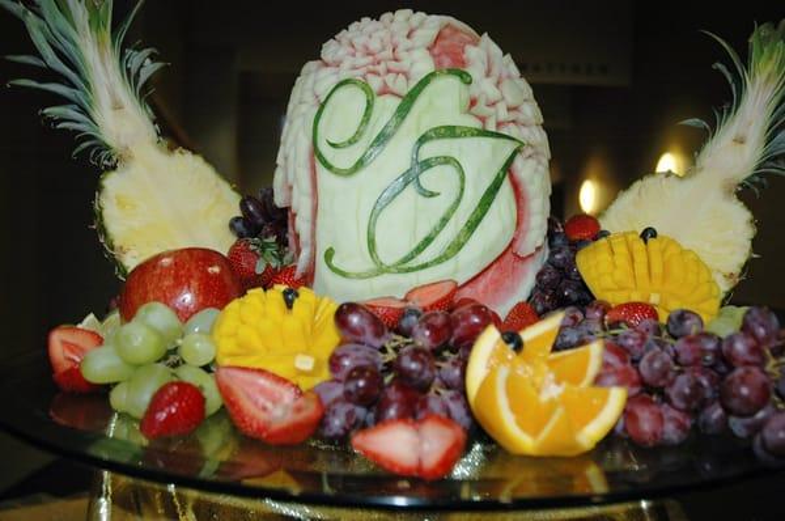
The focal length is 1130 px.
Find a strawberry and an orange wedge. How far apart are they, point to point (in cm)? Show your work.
Strawberry: at (412, 445), depth: about 52.9 cm
Orange wedge: at (540, 393), depth: about 55.1 cm
Difference in the image plane: about 6.6 cm
Depth difference = 55.1 - 52.9 = 2.2 cm
Distance = sqrt(difference in the image plane^2 + depth difference^2) = sqrt(6.6^2 + 2.2^2) = 7.0 cm
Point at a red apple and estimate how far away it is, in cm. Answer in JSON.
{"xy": [181, 283], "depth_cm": 77.9}
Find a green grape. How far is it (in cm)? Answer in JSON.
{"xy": [145, 386], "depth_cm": 61.5}
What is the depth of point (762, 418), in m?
0.563
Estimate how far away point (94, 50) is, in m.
0.906
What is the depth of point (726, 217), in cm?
94.6
